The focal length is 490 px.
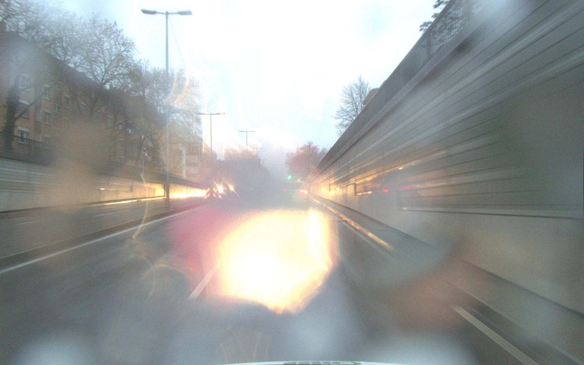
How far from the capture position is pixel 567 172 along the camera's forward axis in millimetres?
5344

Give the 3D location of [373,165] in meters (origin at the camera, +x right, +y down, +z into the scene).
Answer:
(2.69, -0.48, 17.12)

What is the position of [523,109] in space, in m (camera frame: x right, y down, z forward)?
(2.86, -0.84, 6.19)

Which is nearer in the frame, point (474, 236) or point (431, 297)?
point (431, 297)

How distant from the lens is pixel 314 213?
24.5 metres

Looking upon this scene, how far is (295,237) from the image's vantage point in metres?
24.3

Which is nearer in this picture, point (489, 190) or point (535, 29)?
point (535, 29)

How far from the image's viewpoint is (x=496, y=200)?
7029 mm

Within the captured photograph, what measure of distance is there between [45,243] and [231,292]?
5375 mm

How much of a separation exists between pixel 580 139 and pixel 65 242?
966cm

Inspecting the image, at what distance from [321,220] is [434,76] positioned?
15.1 meters

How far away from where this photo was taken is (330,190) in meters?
33.0

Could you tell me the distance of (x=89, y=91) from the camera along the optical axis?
4101cm

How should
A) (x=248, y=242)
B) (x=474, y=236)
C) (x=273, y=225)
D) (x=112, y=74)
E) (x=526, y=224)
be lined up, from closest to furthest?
1. (x=526, y=224)
2. (x=474, y=236)
3. (x=273, y=225)
4. (x=248, y=242)
5. (x=112, y=74)

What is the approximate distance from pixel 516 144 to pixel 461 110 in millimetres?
2077

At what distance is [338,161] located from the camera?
28.1 metres

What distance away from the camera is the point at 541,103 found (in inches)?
230

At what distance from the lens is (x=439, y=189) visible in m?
9.70

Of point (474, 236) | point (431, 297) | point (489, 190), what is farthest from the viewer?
point (474, 236)

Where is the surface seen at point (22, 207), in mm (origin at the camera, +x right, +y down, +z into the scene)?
(-14302, 1399, 25606)

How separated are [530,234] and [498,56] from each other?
244cm

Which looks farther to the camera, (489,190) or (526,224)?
(489,190)

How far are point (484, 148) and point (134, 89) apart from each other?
54053 mm
